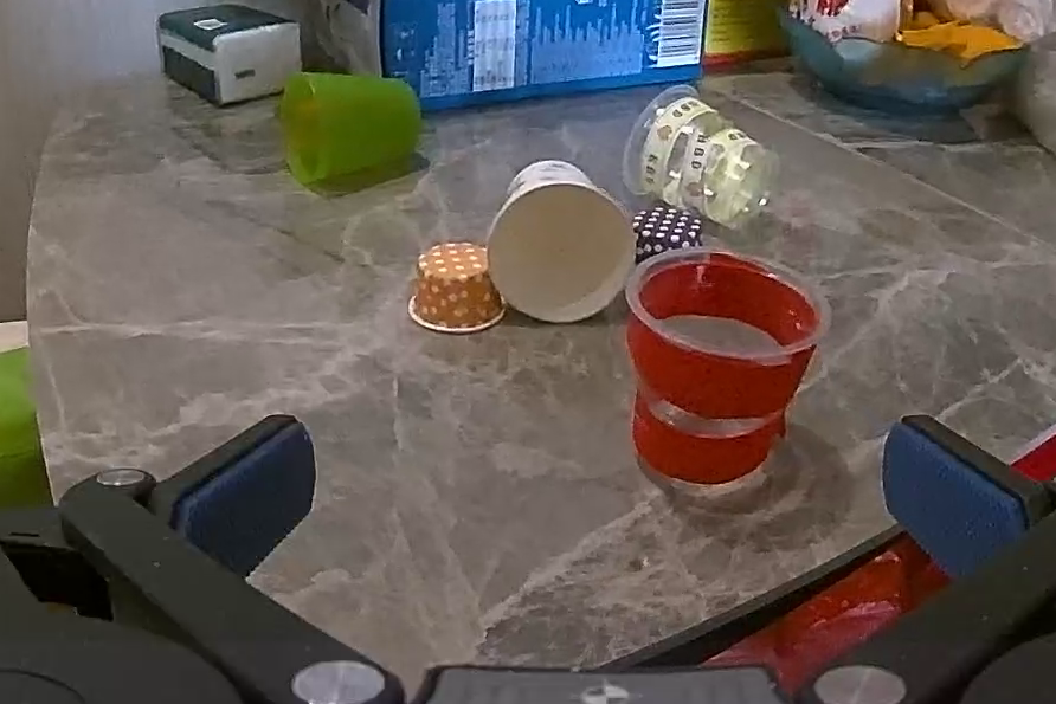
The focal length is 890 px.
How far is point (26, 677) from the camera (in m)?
0.052
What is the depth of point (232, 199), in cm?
55.3
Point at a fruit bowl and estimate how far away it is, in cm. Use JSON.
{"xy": [905, 62], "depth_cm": 70.9}
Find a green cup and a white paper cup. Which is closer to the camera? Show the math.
Green cup: pixel (348, 127), depth ~ 56.6 cm
White paper cup: pixel (551, 243), depth ~ 42.7 cm
Compare the depths: 42.7 < 56.6
Closer to the camera: white paper cup
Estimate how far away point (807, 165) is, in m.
0.650
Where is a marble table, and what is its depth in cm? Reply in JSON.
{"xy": [242, 282], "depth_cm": 45.9}
